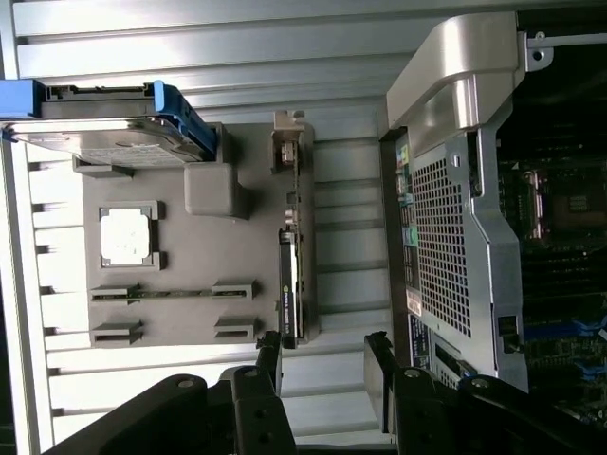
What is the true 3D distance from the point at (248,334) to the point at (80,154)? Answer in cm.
19.7 centimeters

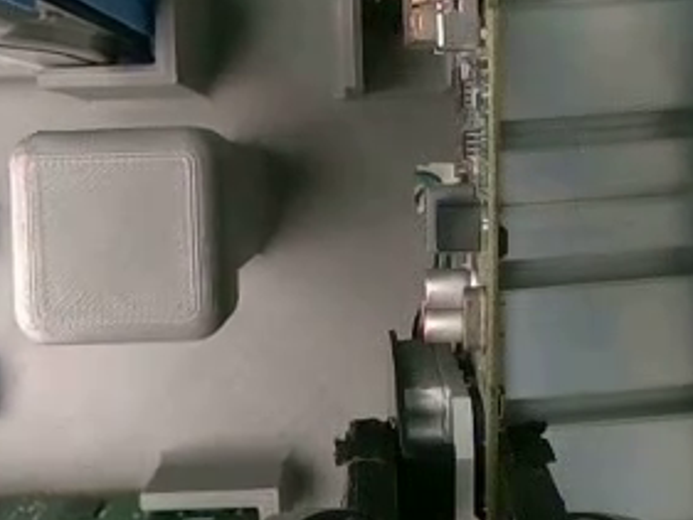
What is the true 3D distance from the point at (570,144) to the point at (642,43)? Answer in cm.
3.5 centimeters

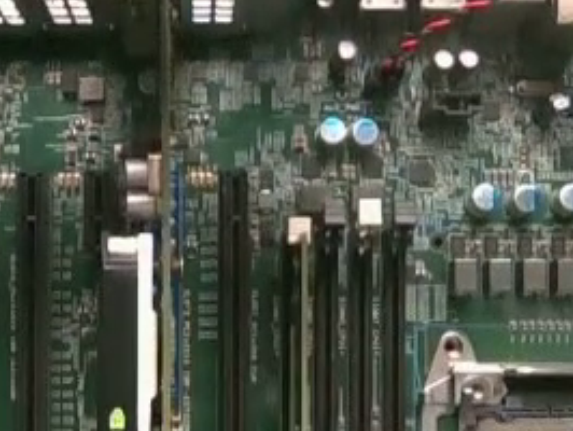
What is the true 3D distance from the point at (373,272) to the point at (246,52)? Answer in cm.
7.8 centimeters

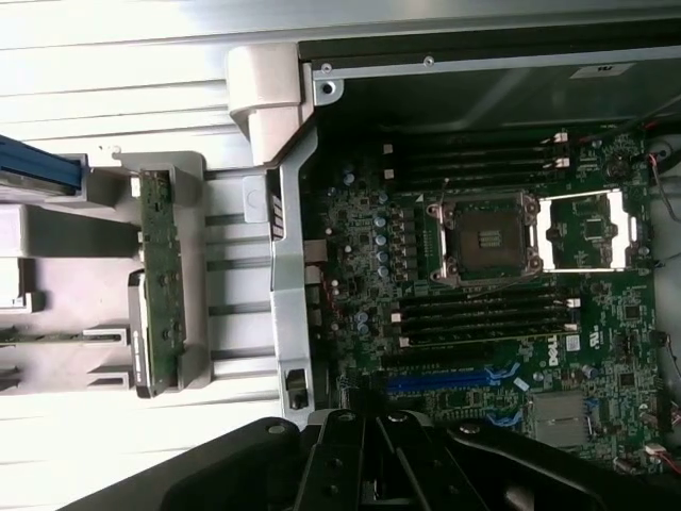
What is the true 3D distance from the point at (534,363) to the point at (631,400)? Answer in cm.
9.3 centimeters

